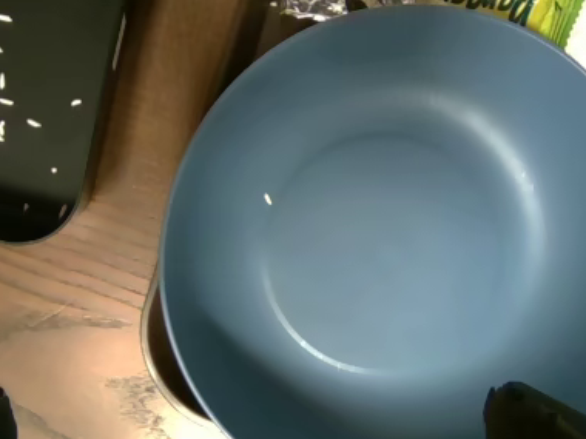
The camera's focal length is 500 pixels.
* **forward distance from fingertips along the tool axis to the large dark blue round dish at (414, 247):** 14.5 cm.
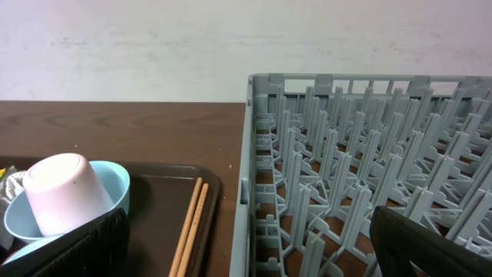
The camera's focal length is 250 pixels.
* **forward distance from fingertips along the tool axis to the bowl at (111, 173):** 19.2 cm.
